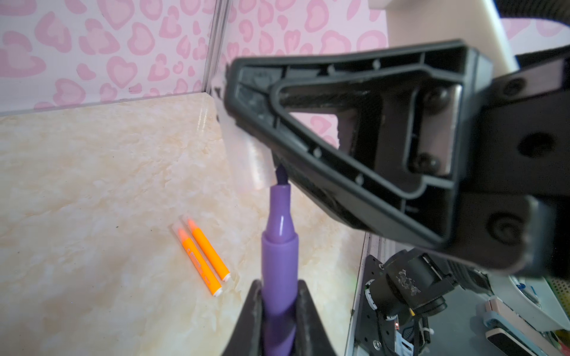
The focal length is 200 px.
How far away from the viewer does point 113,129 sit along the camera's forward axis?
44.7 centimetres

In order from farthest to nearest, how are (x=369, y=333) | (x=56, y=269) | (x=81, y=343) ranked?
1. (x=369, y=333)
2. (x=56, y=269)
3. (x=81, y=343)

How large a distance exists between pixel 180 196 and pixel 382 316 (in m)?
0.45

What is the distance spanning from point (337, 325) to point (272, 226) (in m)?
0.37

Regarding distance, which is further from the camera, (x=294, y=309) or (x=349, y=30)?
(x=349, y=30)

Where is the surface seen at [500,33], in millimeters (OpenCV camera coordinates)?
(88, -53, 79)

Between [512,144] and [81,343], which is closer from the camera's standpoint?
[512,144]

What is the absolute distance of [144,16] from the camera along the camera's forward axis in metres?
0.49

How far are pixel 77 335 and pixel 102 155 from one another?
0.951ft

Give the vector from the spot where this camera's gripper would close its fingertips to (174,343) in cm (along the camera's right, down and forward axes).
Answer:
(-12.8, 14.3, 15.5)

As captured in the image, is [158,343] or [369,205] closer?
[369,205]

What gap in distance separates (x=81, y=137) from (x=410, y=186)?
0.55 m

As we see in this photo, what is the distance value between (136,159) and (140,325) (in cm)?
29.3

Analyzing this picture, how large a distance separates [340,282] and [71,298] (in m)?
0.42

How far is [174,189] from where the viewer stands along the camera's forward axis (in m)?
0.40

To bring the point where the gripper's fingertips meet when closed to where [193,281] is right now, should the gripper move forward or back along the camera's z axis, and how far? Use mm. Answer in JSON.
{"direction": "forward", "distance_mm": 212}

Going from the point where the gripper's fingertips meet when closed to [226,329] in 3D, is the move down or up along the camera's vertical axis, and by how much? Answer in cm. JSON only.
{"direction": "down", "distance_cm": 14.9}

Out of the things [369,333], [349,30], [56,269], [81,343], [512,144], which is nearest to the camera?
[512,144]

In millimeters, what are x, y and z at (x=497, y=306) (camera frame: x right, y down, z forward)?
(554, 302, 502)

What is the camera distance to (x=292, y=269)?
74mm

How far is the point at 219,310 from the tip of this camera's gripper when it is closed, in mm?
252

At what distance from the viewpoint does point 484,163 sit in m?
0.06

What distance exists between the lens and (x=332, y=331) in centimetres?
33.8

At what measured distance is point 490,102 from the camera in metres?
0.07

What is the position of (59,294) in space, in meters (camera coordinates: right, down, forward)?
(-0.260, 0.130, 0.238)

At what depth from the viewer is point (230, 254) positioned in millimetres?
359

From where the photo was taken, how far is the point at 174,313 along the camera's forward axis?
0.27m
